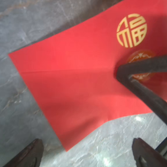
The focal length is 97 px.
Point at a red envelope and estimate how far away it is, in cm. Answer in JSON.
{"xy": [77, 82], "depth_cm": 11.0}
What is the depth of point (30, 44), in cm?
9.0
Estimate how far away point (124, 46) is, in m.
0.11
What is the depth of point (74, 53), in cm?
10.5
